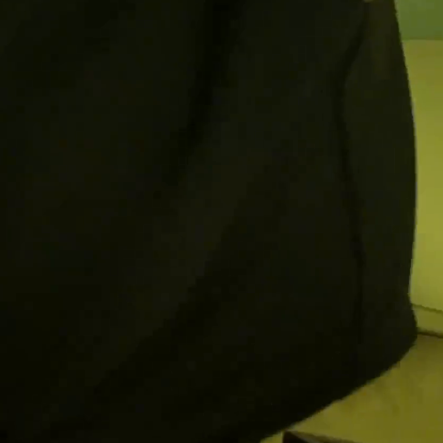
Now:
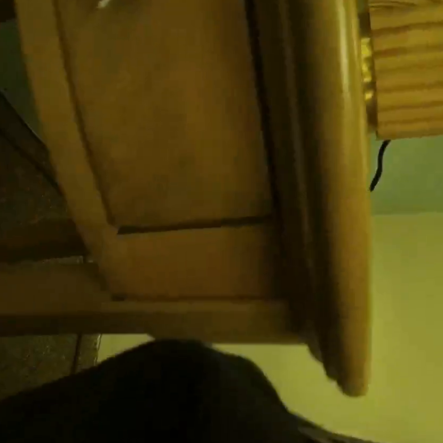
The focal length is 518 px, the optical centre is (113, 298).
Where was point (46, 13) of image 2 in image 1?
out of view
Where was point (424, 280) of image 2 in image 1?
[442, 103]
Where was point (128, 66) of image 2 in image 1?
out of view
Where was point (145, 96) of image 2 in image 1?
out of view
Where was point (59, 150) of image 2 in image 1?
out of view
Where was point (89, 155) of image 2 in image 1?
out of view
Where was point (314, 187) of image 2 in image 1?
out of view
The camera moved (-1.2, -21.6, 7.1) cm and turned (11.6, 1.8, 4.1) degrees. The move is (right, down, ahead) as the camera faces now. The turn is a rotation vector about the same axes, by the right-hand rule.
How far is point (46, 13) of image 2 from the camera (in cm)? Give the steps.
In image 1: out of view, so can't triangulate
Depth ≈ 20.6 cm
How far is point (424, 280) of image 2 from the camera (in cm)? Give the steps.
In image 1: (442, 103)
Lens distortion: too large to triangulate
Depth ≈ 108.5 cm
